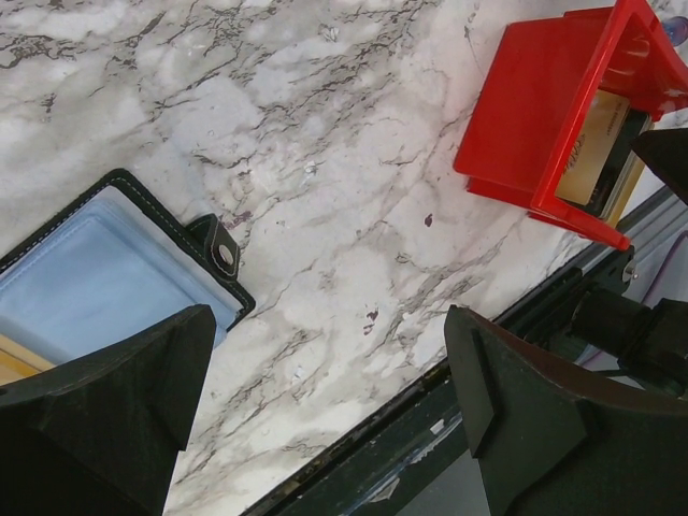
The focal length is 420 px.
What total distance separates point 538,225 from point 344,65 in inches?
9.67

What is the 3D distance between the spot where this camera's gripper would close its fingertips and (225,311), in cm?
10.1

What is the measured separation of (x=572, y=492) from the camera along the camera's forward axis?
0.071 metres

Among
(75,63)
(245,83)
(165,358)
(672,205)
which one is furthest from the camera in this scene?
(672,205)

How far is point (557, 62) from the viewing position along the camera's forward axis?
0.243 meters

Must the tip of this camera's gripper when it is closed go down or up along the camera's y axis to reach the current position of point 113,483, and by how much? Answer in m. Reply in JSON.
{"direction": "down", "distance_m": 0.027}

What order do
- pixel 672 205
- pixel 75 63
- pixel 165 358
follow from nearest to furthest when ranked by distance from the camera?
pixel 165 358 → pixel 75 63 → pixel 672 205

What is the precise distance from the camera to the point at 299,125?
8.82 inches

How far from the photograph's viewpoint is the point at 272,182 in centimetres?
22.8

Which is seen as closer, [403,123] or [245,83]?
[245,83]

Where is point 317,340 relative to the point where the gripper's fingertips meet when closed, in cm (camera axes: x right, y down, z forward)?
(-1.4, 3.4, 13.8)

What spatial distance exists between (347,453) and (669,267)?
53.5cm

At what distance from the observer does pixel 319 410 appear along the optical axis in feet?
1.030

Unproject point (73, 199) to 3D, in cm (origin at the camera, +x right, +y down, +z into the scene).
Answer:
(-11.8, -2.8, 18.0)

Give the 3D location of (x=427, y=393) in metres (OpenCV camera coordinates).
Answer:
(0.074, 0.121, 0.389)

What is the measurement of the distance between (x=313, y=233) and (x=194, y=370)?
13.5cm

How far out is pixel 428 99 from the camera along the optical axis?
0.866ft

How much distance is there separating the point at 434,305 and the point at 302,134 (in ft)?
0.598

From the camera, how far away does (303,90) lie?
0.716 feet

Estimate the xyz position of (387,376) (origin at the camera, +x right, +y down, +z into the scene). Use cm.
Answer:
(3.2, 9.2, 34.3)

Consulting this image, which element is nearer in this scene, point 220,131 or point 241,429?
point 220,131

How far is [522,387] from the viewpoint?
0.090 meters

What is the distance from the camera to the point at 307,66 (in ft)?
0.705

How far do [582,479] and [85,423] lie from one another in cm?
8.7

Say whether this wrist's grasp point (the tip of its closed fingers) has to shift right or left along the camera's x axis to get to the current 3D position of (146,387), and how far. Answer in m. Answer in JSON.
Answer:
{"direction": "left", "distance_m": 0.042}

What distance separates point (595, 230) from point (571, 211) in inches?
1.45

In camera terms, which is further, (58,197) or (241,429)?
(241,429)
